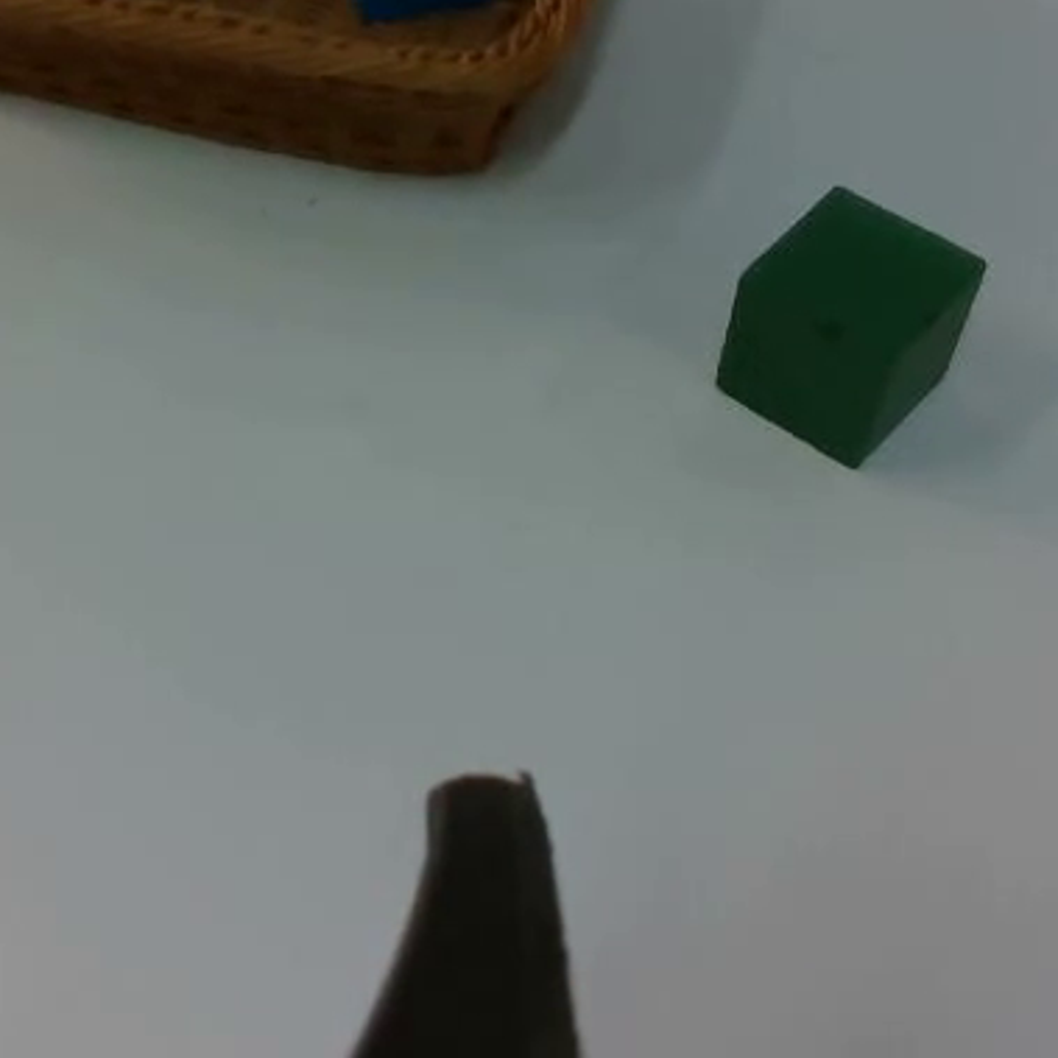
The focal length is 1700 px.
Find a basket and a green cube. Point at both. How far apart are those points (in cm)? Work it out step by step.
Basket: at (233, 40), depth: about 52.3 cm
Green cube: at (855, 305), depth: about 46.0 cm
Difference across the image: about 19.1 cm
Depth difference = 52.3 - 46.0 = 6.3 cm
Total distance = sqrt(difference across the image^2 + depth difference^2) = sqrt(19.1^2 + 6.3^2) = 20.1 cm
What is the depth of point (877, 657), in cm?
44.5
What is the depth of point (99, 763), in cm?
43.1
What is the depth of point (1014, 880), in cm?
40.4
